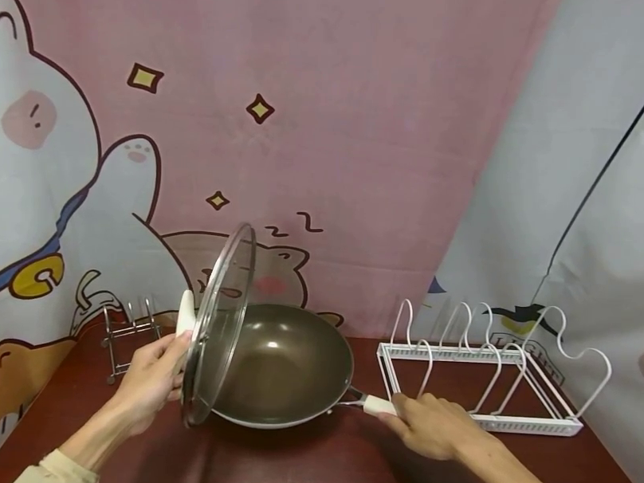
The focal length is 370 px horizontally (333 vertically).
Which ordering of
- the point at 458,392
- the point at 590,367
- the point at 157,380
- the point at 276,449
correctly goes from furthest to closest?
the point at 458,392, the point at 590,367, the point at 276,449, the point at 157,380

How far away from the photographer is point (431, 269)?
29.81 inches

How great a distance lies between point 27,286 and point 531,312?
971 mm

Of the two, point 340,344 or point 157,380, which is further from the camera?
point 340,344

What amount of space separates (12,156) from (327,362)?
0.661 m

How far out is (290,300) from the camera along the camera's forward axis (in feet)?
2.670

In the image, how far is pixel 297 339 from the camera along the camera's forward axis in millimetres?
748

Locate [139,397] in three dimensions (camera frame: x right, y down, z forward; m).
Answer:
(-0.209, 0.199, 0.402)

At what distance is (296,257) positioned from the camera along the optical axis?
0.735 meters

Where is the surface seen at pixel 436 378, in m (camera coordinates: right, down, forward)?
(0.244, 0.325, 0.824)

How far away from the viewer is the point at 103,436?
0.371m

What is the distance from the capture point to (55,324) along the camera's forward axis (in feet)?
2.147

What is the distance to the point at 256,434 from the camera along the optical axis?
0.589 metres

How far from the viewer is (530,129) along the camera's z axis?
593mm

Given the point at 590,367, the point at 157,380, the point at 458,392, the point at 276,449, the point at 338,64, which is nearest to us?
the point at 157,380

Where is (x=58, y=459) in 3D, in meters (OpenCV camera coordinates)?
(-0.269, 0.248, 0.347)

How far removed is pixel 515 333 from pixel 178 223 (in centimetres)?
76.5

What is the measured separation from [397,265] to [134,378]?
0.511 metres

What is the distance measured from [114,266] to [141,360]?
36.9 cm

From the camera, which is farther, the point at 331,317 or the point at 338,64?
the point at 331,317

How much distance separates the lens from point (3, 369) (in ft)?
1.790

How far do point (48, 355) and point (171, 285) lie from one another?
269 millimetres

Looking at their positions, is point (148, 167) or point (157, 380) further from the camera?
point (148, 167)
